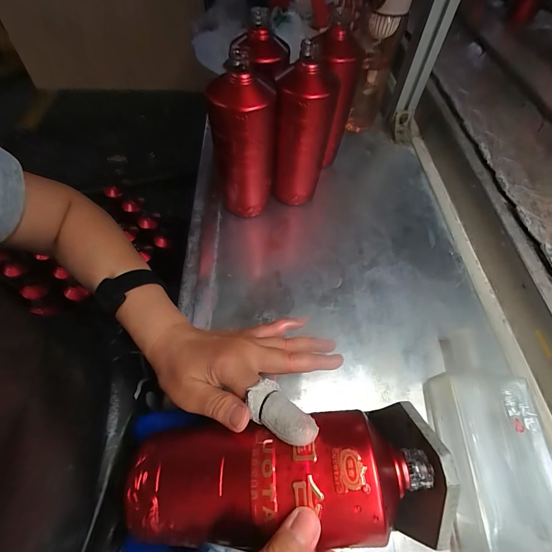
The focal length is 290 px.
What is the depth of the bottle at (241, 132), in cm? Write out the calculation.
Opposite edges: (240, 48), (240, 217)
Real span ≈ 23.4 cm
Span in pixels = 217 - 48 = 169 px
Distance = focal length × real span / span in pixels = 290 × 23.4 / 169 = 40.2 cm
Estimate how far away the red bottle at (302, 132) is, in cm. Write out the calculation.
Opposite edges: (307, 39), (302, 205)
Real span ≈ 24.4 cm
Span in pixels = √((307 - 302)² + (205 - 39)²) = 166 px
Distance = focal length × real span / span in pixels = 290 × 24.4 / 166 = 42.6 cm
